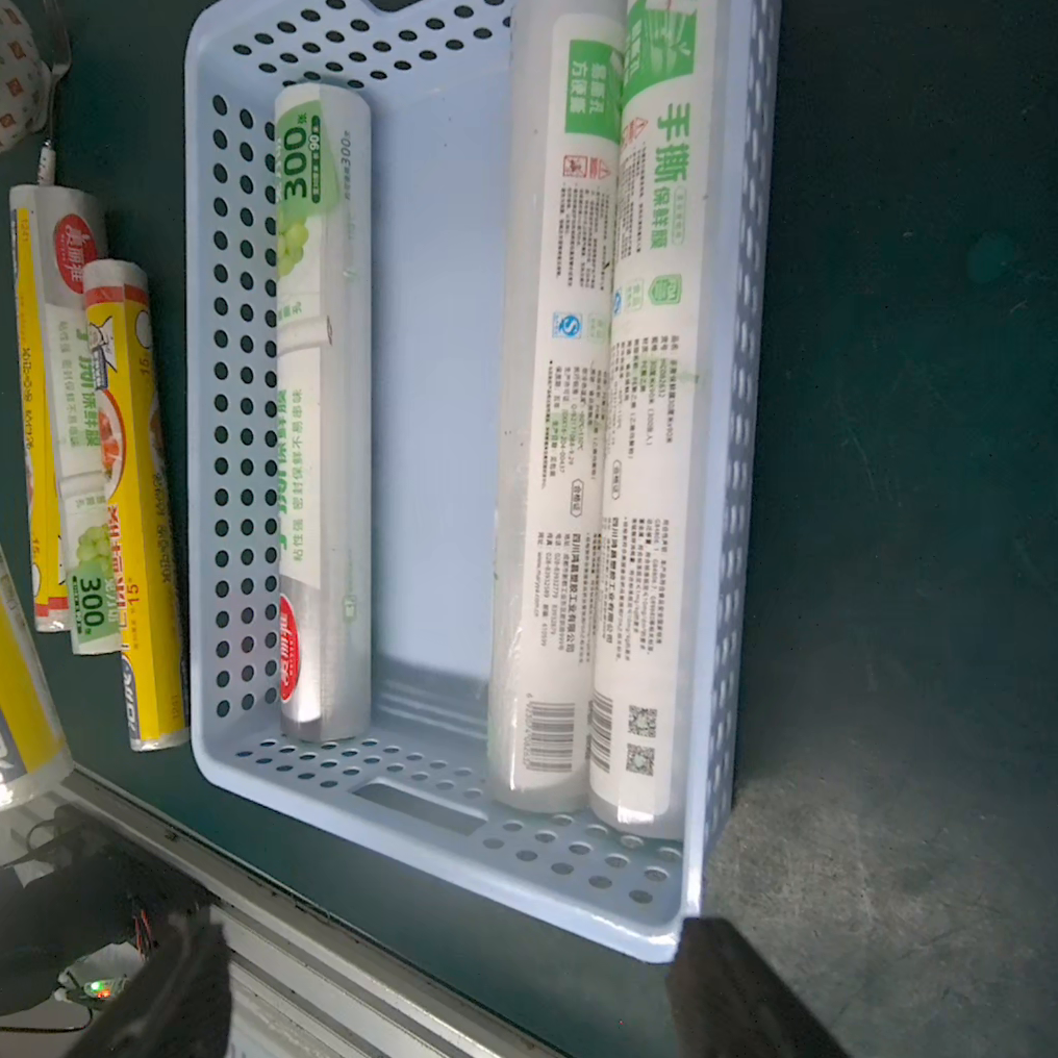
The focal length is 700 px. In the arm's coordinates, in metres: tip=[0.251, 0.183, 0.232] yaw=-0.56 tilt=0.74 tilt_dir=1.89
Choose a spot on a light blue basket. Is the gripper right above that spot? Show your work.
Light blue basket: pixel (389, 786)
Where the gripper would land: (775, 700)
Error right in the picture ≈ -0.153 m
Error up in the picture ≈ -0.048 m
Picture right, in the arm's axes = (cos(yaw), sin(yaw)) = (cos(-0.56), sin(-0.56)) = (0.847, -0.531)
Picture up, in the arm's axes = (-sin(yaw), cos(yaw)) = (0.531, 0.847)
Move = error right * picture right + error up * picture up = -0.153 * (0.847, -0.531) + (-0.048) * (0.531, 0.847) = (-0.155, 0.041) m
Target = tip + move = (0.251, 0.183) + (-0.155, 0.041) = (0.096, 0.224) m
Distance to move = sqrt((-0.155)^2 + 0.041^2) = 0.160 m
Lined up (within 0.02 m)? 0.160 >= 0.02, so no
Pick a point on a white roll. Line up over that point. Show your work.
White roll: pixel (321, 114)
Where the gripper would land: (775, 700)
Error right in the picture ≈ -0.190 m
Error up in the picture ≈ 0.248 m
Picture right, in the arm's axes = (cos(yaw), sin(yaw)) = (cos(-0.56), sin(-0.56)) = (0.847, -0.531)
Picture up, in the arm's axes = (-sin(yaw), cos(yaw)) = (0.531, 0.847)
Move = error right * picture right + error up * picture up = -0.190 * (0.847, -0.531) + 0.248 * (0.531, 0.847) = (-0.029, 0.311) m
Target = tip + move = (0.251, 0.183) + (-0.029, 0.311) = (0.222, 0.494) m
Distance to move = sqrt((-0.029)^2 + 0.311^2) = 0.312 m
Lined up before moving (within 0.02 m)? 0.312 >= 0.02, so no
